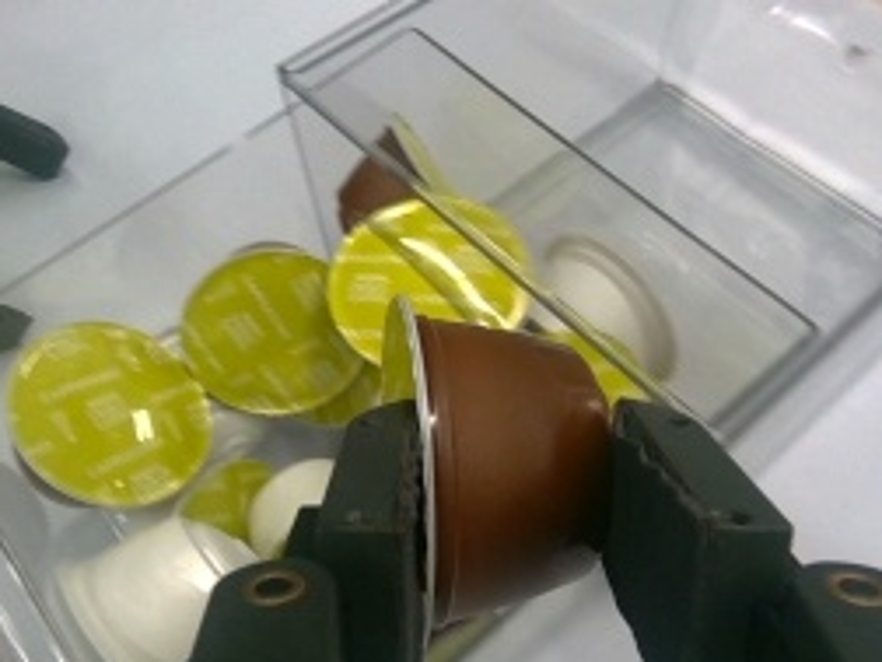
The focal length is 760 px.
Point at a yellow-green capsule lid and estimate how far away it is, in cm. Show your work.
Position in the image: (110, 408)
Endpoints: (8, 415), (208, 415)
Size in pixels = 208 − 8 = 200 px
Real size ≈ 4.9 cm
Depth = focal length × real size / size in pixels = 760 × 4.9 / 200 = 18.6 cm
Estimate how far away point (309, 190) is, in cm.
23.4
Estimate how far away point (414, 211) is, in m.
0.204
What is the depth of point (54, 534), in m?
0.181
